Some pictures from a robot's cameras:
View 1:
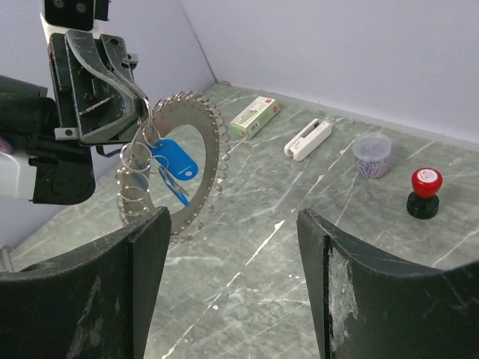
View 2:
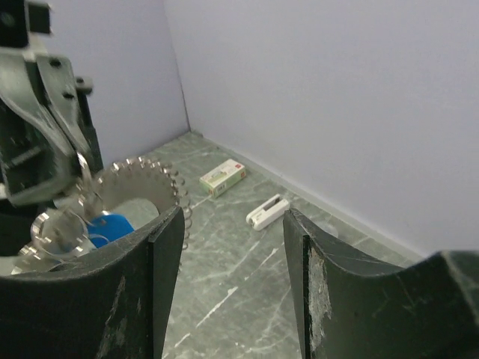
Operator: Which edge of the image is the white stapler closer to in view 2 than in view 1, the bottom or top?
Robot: bottom
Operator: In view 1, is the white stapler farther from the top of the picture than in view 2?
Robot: no
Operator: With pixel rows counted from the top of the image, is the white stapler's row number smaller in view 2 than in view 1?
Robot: no
